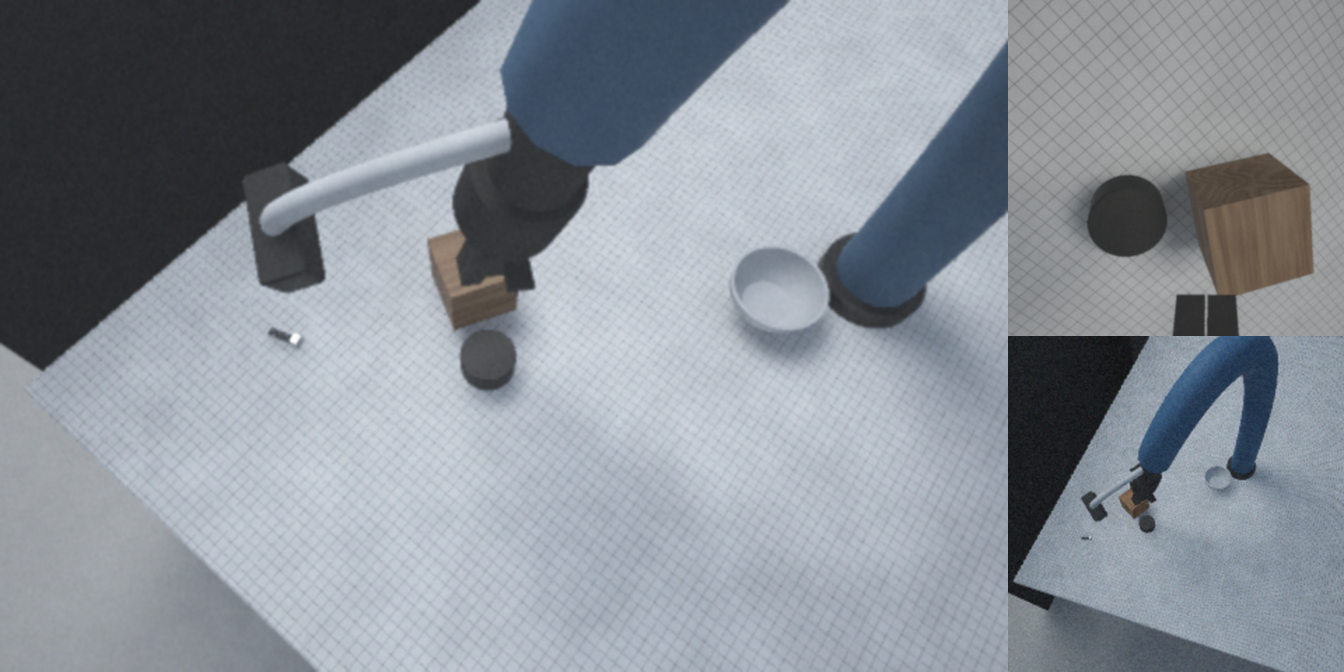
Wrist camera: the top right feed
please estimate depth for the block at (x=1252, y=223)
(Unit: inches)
7.4 in
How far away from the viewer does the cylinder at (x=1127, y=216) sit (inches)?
8.5 in
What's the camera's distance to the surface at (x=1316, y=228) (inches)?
10.5 in
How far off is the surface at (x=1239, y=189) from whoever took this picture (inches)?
7.7 in
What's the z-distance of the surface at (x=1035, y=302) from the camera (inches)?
9.9 in
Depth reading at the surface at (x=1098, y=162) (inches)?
8.9 in
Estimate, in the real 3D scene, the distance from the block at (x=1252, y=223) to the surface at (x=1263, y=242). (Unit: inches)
0.6 in
